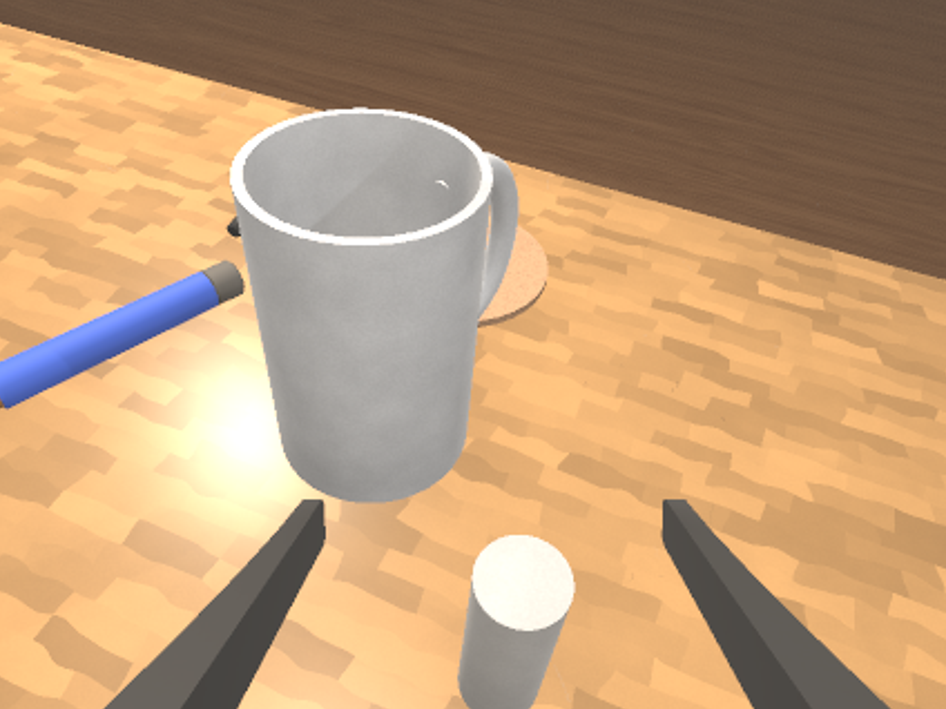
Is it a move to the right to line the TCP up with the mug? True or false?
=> false
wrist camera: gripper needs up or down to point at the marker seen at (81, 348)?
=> up
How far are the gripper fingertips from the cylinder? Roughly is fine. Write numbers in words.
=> three centimetres
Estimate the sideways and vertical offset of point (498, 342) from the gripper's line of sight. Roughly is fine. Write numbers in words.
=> right: zero centimetres, up: one centimetre
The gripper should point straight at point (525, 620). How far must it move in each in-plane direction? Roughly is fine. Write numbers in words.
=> right: one centimetre, down: three centimetres
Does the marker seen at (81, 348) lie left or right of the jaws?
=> left
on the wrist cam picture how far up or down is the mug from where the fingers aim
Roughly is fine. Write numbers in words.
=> up: four centimetres
